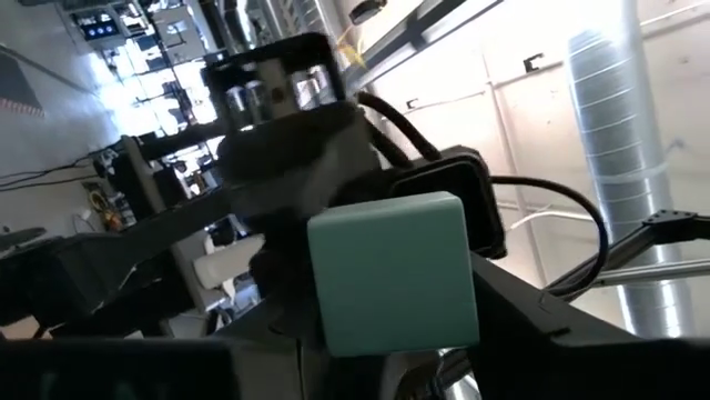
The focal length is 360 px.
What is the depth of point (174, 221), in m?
0.448
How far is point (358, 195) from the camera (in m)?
0.142
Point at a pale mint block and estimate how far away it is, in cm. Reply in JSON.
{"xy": [389, 272], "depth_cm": 7.5}
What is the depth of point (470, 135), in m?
2.789
